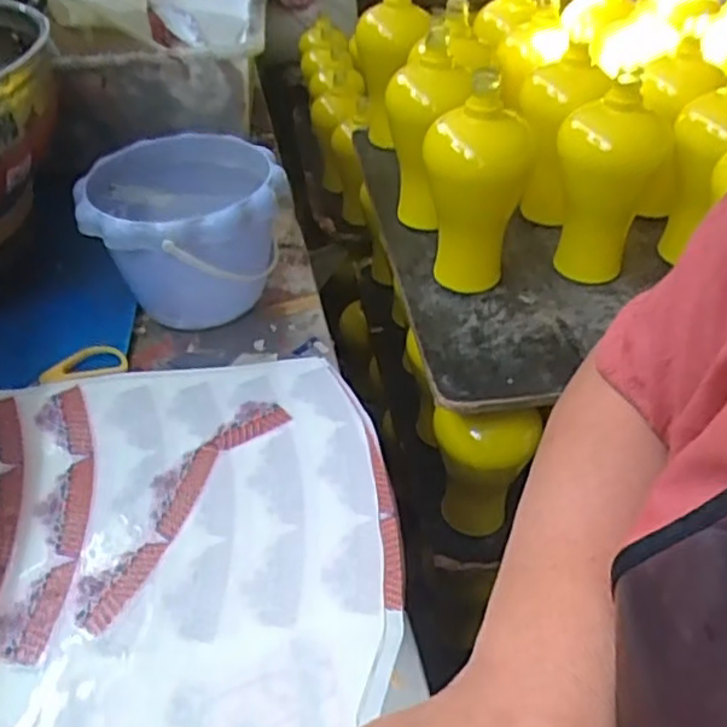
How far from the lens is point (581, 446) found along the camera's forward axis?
358 millimetres

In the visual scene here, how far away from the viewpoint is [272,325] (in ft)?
1.988

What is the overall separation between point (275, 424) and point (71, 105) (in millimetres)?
446

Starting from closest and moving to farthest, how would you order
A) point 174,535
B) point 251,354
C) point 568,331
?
point 174,535, point 251,354, point 568,331

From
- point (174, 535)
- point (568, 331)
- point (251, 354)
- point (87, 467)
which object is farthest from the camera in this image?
point (568, 331)

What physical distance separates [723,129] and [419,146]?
11.56 inches

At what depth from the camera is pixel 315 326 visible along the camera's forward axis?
609mm

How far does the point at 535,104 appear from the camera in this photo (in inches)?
29.98

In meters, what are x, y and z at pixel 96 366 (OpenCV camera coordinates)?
(-0.199, 0.002, 0.551)

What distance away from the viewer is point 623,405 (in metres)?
0.362

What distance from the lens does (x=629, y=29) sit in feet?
2.913

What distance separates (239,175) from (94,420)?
9.14 inches

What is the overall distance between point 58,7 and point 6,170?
226 millimetres

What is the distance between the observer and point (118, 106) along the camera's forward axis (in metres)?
0.736

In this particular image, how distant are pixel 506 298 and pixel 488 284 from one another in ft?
0.191

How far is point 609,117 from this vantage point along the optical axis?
679 millimetres

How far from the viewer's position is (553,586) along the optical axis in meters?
0.294

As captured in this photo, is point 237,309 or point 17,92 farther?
point 237,309

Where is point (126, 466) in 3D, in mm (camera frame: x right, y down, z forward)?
(-160, 70, 499)

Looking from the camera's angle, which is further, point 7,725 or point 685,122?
point 685,122

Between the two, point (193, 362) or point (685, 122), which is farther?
point (685, 122)

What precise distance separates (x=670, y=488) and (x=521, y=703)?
3.65 inches

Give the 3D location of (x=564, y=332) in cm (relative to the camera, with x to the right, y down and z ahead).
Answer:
(19.5, -3.0, 71.6)
